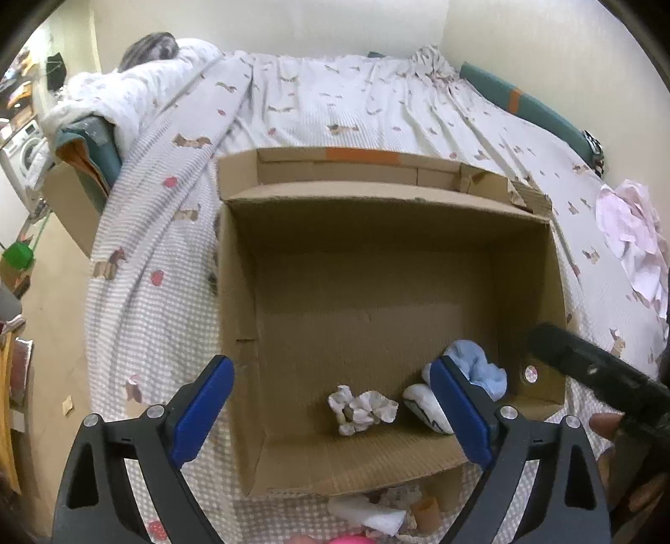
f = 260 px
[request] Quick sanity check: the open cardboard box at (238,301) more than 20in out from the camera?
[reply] No.
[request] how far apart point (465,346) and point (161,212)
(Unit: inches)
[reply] ~17.6in
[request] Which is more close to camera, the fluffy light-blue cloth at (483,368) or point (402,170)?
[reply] Going with the fluffy light-blue cloth at (483,368).
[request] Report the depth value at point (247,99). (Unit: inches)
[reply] The depth is 24.3in.
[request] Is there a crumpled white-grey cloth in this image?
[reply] Yes.
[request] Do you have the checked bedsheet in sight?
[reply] Yes.
